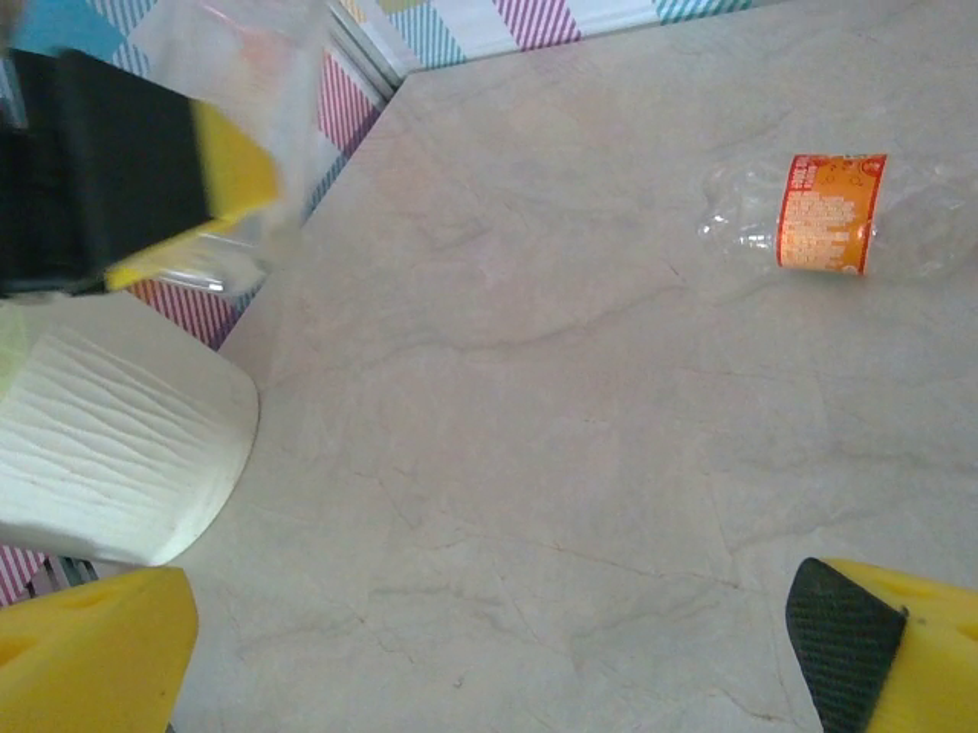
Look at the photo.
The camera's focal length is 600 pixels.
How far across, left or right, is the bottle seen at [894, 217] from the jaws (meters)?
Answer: 0.192 m right
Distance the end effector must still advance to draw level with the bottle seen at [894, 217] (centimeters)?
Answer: about 21.6 cm
